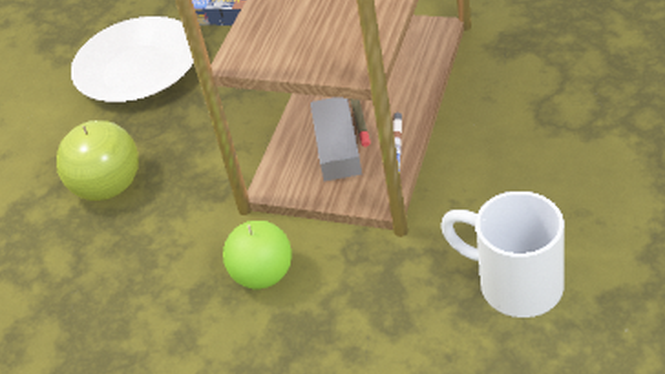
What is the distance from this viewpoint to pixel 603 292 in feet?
3.004

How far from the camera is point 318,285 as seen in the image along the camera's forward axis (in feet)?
3.157

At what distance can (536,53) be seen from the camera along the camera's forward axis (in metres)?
1.130

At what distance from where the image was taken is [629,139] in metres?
1.029

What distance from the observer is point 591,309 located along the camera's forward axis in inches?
35.69

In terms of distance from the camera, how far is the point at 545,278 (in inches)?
34.58

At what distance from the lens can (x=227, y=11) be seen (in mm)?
1224

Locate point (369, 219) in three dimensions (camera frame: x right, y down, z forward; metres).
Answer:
(0.034, 0.029, 0.992)

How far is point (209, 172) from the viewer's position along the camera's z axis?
107.9 cm

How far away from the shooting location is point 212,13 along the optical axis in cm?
123.1
